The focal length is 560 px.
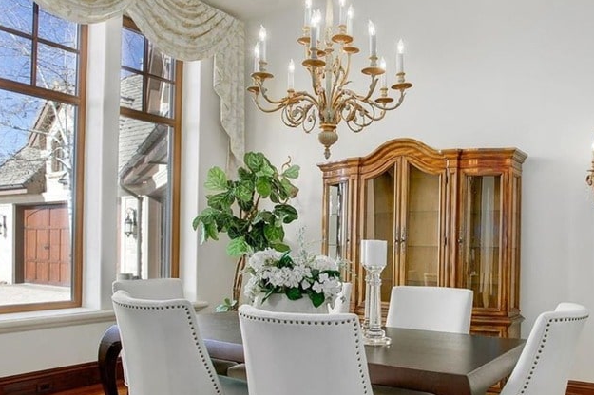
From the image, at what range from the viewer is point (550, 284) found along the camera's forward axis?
12.1ft

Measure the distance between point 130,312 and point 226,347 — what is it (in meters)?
0.41

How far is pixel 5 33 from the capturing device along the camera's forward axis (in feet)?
13.9

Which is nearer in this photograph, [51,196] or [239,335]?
[239,335]

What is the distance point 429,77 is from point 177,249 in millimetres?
2671

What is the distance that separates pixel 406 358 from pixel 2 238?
3319 mm

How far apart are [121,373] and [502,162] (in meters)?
3.31

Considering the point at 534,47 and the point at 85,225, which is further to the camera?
the point at 85,225

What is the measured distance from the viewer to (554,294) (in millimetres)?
3661

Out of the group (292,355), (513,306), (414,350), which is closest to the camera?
(292,355)

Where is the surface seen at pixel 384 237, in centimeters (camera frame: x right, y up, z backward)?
(66, -31, -409)

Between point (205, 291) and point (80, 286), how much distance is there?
1.08 m

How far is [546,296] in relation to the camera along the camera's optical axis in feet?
12.1

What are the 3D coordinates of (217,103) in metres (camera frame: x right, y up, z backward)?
(-0.71, 0.85, -5.43)

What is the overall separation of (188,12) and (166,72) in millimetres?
582

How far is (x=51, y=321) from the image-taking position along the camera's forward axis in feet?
13.5

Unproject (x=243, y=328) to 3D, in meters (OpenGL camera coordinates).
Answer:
(-0.17, -0.43, -1.83)

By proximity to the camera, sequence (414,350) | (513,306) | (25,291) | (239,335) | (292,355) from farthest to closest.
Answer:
(25,291), (513,306), (239,335), (414,350), (292,355)

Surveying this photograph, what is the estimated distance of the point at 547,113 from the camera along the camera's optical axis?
3821 millimetres

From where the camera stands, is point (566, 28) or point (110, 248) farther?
point (110, 248)

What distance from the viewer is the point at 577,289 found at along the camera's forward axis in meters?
3.58

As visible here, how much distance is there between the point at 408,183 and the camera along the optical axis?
159 inches

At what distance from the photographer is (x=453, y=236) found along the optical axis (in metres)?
3.75
